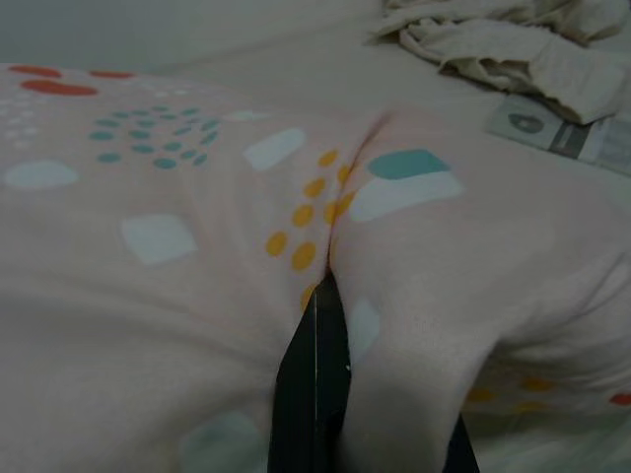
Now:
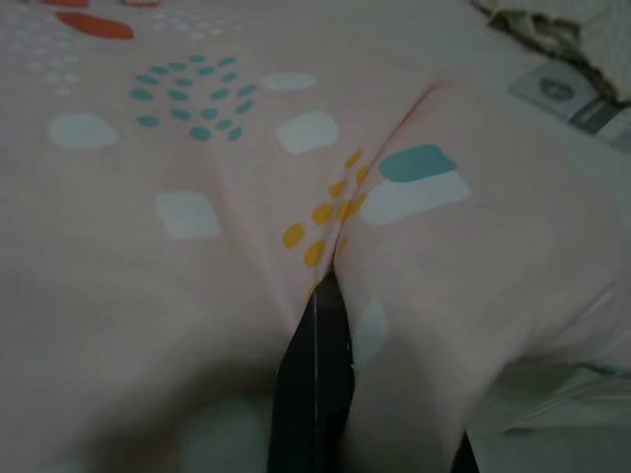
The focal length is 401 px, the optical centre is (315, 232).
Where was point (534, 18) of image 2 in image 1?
[482, 61]
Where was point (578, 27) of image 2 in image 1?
[526, 64]
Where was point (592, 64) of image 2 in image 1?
[547, 94]
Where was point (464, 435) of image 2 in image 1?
on the gripper
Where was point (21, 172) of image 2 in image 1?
out of view
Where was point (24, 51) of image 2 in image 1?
out of view
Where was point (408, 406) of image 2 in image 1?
on the gripper
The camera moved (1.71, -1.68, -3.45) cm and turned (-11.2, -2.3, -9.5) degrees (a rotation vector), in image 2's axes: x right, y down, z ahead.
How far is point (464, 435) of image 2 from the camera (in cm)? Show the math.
In image 1: it moves with the camera, so can't triangulate
Depth ≈ 5.8 cm
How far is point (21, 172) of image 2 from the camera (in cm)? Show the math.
In image 1: out of view, so can't triangulate
Depth ≈ 9.7 cm
